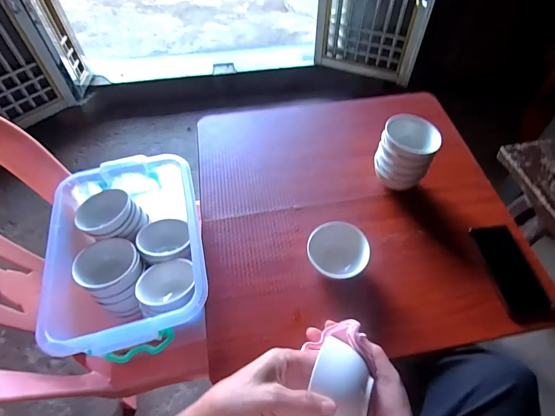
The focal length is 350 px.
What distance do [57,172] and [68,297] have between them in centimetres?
24.9

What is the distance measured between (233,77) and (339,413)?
1505 mm

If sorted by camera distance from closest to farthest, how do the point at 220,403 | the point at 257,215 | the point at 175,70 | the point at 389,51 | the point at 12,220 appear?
the point at 220,403, the point at 257,215, the point at 12,220, the point at 389,51, the point at 175,70

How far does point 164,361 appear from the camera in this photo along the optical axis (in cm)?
68.1

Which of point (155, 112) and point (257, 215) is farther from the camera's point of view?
point (155, 112)

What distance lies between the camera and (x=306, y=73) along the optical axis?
162.7 cm

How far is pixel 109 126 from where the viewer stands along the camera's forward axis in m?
1.53

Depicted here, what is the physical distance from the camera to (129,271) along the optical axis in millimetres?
605

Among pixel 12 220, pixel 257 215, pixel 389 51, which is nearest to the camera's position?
pixel 257 215

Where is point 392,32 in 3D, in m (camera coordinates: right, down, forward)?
(0.446, -0.682, 1.348)

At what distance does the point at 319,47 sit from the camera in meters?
1.51

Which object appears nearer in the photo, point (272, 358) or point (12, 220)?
point (272, 358)

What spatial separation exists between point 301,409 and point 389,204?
1.433ft

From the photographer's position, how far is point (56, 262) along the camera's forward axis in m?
0.55

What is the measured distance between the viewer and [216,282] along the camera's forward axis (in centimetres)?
58.0

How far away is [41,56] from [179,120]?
50.1 cm

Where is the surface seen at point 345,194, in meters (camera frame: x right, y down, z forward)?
(0.130, -0.026, 0.660)

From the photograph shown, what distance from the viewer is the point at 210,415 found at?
12.15 inches

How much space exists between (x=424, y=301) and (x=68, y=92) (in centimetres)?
143.0

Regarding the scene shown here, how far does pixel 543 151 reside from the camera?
0.77 meters

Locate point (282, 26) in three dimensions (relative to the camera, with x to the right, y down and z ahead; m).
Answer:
(0.034, -1.042, 2.031)

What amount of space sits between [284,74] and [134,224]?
119.9 centimetres

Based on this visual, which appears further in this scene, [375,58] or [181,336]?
[375,58]
